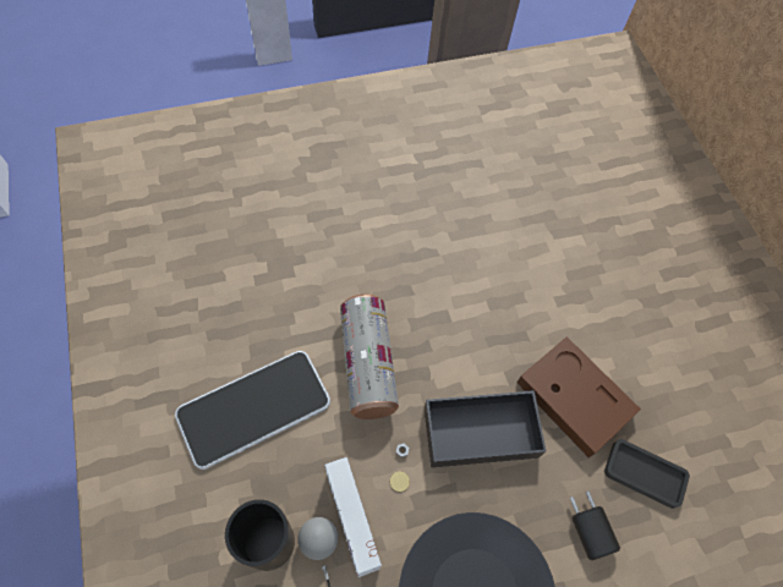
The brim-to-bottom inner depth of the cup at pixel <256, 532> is 86 mm.
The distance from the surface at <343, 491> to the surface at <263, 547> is 104 mm.
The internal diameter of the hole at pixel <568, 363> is 30 mm.
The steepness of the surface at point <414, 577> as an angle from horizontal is 27 degrees.
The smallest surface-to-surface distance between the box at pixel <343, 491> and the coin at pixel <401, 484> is 38 mm.
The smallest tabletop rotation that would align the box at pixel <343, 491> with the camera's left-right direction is 70 degrees.
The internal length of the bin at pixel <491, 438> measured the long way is 116 mm.
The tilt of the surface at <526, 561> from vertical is 63 degrees.
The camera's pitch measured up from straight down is 27 degrees.
